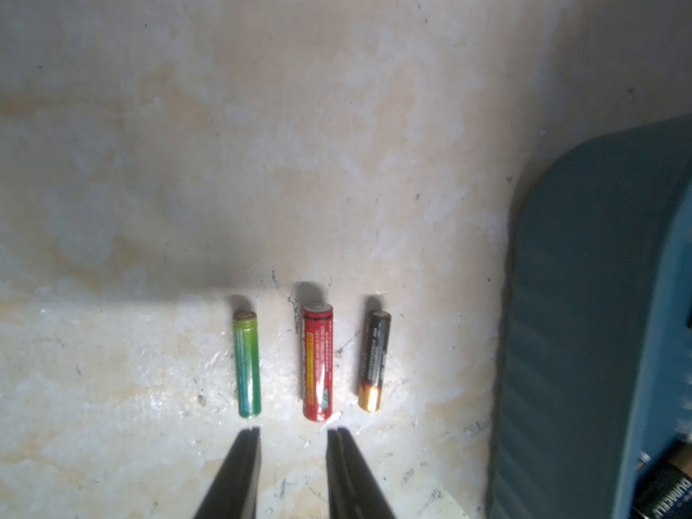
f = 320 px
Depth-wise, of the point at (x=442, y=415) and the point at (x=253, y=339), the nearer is the point at (x=253, y=339).
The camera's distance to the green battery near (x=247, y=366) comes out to 129 millimeters.
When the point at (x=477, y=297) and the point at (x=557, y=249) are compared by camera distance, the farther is the point at (x=477, y=297).
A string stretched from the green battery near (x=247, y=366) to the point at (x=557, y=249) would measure 128 millimeters.
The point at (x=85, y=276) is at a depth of 112 millimeters.
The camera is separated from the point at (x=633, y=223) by 106 millimeters.
